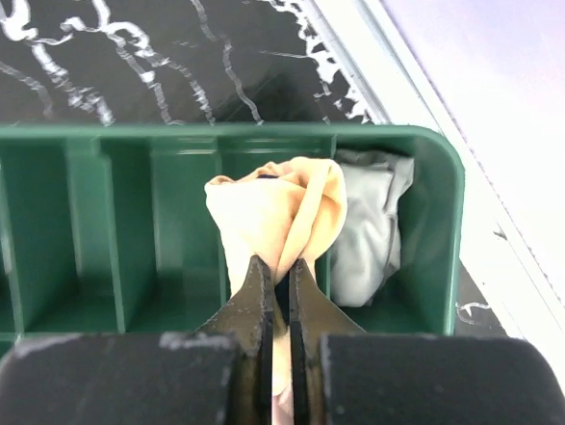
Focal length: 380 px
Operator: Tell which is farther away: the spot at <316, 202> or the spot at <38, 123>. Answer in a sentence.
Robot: Between the spot at <38, 123> and the spot at <316, 202>, the one that lies farther from the camera is the spot at <38, 123>.
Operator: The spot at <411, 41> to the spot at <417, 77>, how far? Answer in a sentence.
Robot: A string stretched from the spot at <411, 41> to the spot at <417, 77> would measure 26mm.
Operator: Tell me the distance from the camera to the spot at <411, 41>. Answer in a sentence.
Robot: Judging by eye, the spot at <411, 41> is 284mm from the camera.
